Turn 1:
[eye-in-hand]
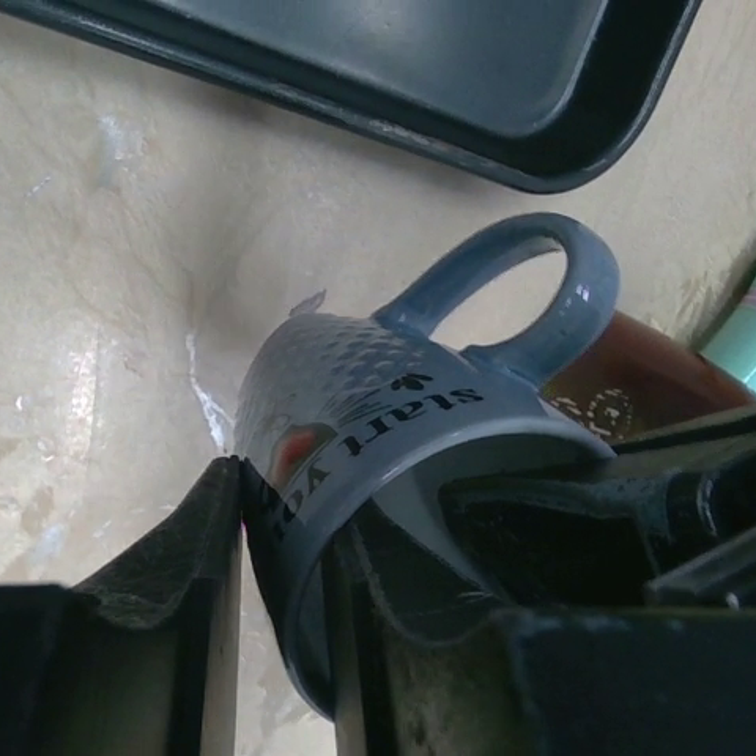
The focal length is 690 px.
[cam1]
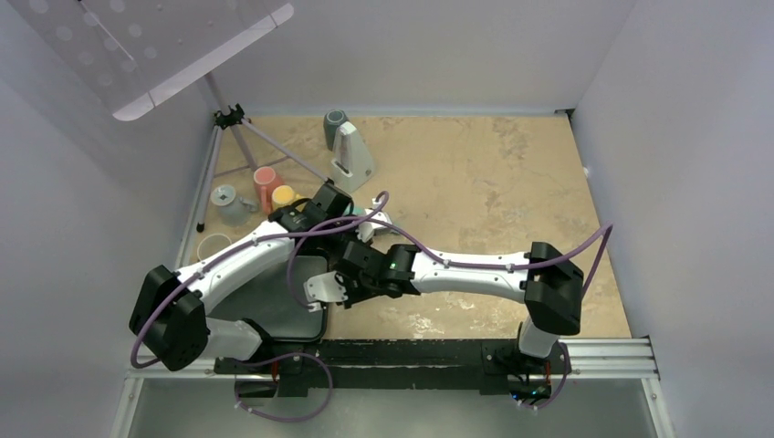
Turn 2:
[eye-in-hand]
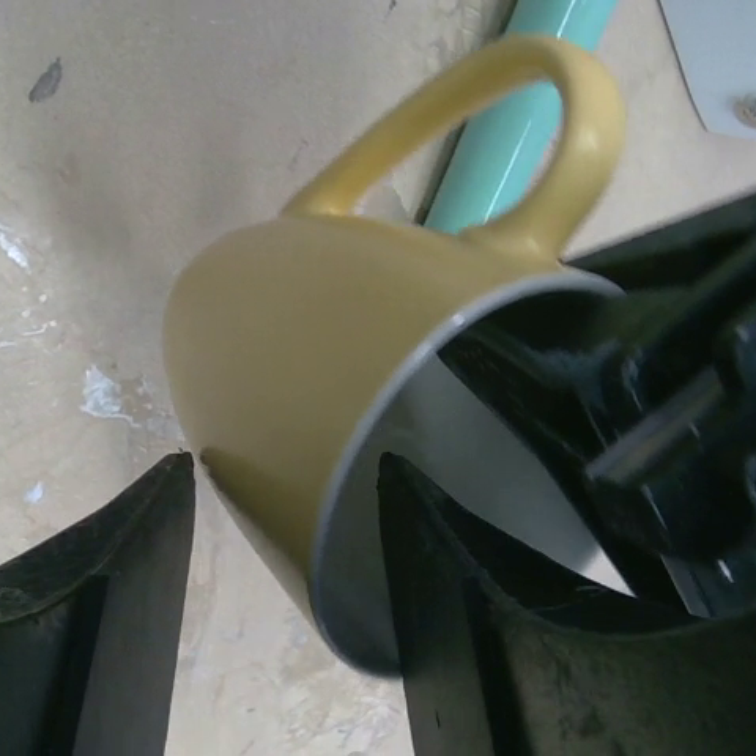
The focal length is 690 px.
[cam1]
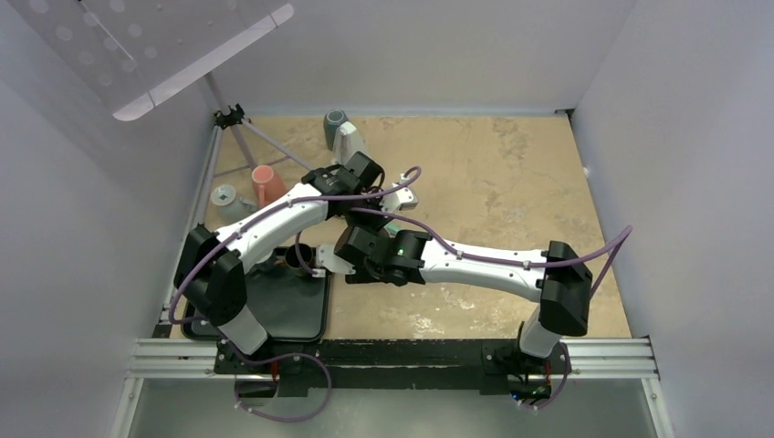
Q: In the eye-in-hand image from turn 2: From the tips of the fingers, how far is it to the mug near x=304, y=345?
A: 4.6 cm
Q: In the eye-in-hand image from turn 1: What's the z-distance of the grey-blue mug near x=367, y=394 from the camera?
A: 12.2 cm
